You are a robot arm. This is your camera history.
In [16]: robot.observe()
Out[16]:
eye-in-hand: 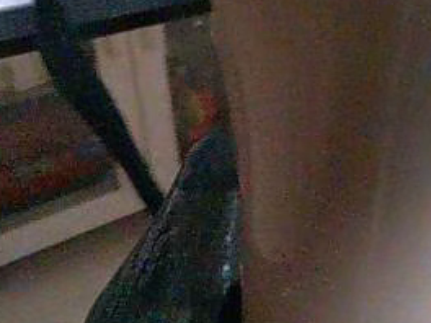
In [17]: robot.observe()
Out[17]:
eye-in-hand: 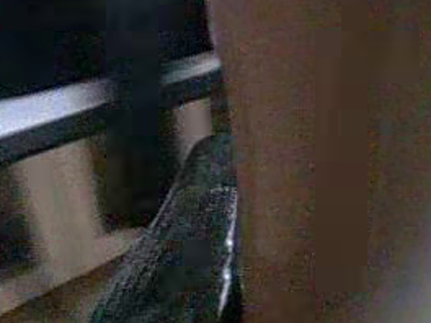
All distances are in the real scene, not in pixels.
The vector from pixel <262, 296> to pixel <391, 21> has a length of 3 cm.
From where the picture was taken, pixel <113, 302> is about 6 cm away.
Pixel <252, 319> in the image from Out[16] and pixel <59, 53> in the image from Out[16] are 31 cm apart.
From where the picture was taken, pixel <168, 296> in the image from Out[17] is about 6 cm away.
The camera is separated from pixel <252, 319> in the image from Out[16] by 6 cm.
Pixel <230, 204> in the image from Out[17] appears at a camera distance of 7 cm.
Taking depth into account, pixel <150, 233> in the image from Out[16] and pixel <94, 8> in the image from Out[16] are 37 cm apart.
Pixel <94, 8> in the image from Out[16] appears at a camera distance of 42 cm.
